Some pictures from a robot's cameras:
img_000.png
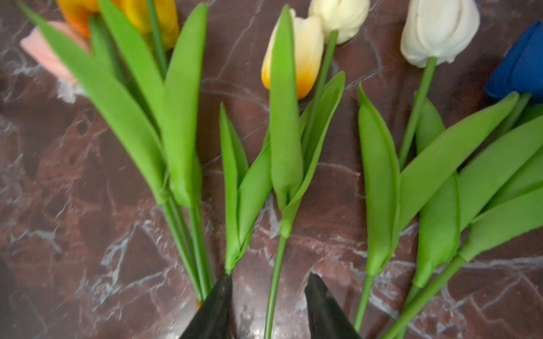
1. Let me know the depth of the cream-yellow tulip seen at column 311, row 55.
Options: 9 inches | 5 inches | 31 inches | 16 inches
5 inches
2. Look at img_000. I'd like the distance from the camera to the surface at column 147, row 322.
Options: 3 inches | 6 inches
6 inches
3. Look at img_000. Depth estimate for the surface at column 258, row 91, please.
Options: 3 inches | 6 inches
6 inches
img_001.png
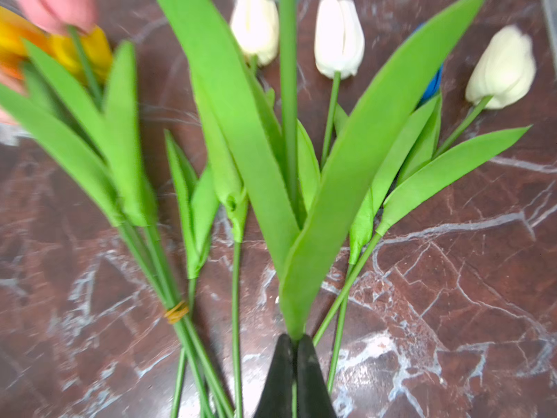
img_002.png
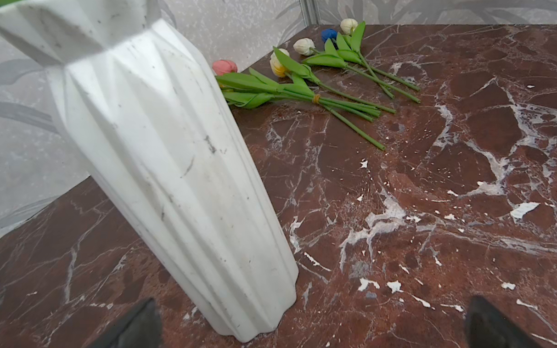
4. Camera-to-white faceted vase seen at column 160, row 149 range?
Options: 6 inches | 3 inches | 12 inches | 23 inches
6 inches
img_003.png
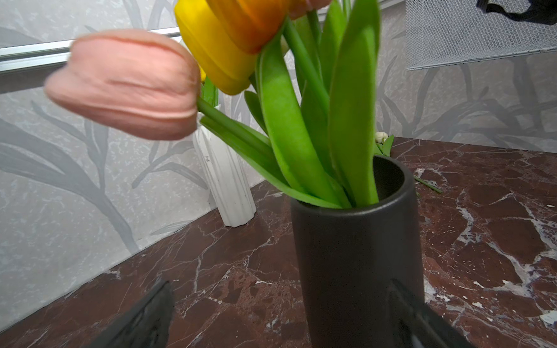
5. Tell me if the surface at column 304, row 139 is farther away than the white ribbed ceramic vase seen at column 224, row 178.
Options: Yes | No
No
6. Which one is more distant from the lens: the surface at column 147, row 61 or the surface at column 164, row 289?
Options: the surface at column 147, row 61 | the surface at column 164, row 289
the surface at column 164, row 289
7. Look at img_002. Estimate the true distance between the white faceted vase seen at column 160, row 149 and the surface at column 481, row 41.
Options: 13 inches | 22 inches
22 inches
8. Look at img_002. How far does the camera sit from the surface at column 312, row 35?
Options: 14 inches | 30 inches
30 inches
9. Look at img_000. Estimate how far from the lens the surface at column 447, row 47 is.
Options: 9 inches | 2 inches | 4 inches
4 inches
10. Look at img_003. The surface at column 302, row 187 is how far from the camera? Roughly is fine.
4 inches.
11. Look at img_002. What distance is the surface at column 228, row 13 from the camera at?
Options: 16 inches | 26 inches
26 inches
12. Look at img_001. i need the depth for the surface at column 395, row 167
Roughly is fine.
6 inches.
